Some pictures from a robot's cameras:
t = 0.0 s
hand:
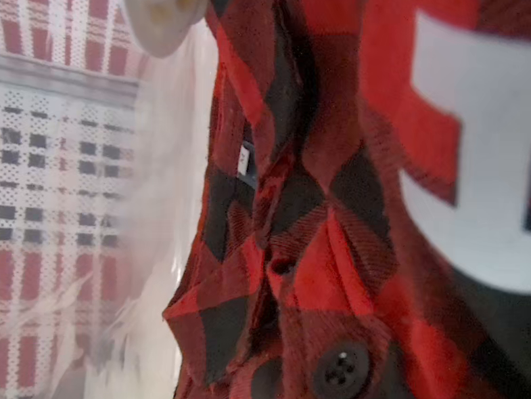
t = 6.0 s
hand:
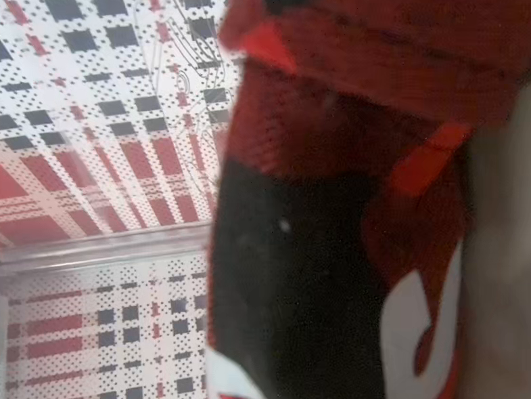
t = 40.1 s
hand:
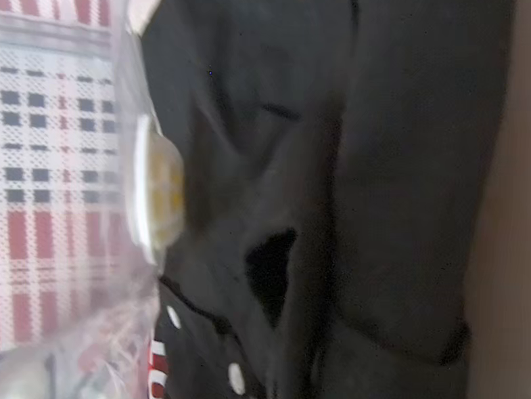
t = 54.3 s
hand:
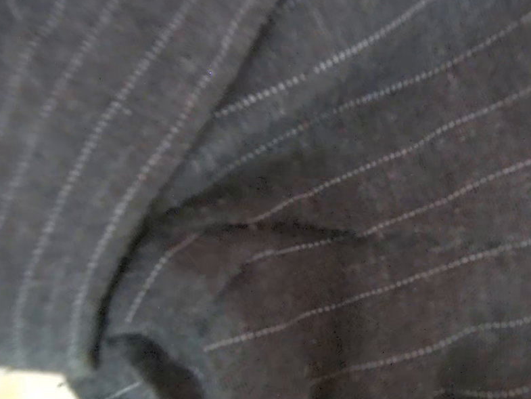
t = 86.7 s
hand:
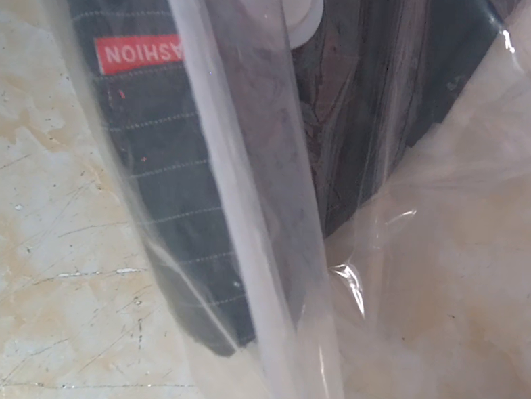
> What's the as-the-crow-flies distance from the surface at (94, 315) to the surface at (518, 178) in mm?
255mm
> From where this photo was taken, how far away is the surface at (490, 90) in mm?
292mm
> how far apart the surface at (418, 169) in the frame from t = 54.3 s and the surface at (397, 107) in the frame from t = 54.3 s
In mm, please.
12mm
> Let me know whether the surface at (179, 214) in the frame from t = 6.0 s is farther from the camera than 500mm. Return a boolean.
true
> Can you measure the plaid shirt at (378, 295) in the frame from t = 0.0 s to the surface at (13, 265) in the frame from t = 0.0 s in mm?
748mm
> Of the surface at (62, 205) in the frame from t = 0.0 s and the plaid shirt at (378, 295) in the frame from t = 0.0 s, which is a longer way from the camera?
the surface at (62, 205) in the frame from t = 0.0 s
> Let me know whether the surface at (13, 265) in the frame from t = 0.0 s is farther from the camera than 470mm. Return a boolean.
true
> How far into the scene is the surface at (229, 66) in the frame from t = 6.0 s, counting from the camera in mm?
481mm
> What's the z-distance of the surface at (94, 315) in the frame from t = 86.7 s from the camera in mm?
241mm
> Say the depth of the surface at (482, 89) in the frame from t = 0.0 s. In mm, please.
52mm
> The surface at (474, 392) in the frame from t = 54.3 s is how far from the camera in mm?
84mm
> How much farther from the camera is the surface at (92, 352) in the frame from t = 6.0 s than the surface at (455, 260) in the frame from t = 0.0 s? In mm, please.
597mm
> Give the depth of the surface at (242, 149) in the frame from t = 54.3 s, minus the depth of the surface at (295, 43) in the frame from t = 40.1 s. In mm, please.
-41mm
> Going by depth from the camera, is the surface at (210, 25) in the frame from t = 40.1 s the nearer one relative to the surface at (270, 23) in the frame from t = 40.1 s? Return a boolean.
false
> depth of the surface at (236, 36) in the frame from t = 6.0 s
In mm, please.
65mm
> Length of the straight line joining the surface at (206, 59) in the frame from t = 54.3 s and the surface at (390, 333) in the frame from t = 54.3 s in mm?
60mm
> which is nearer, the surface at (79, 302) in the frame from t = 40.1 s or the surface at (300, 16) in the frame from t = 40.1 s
the surface at (300, 16) in the frame from t = 40.1 s
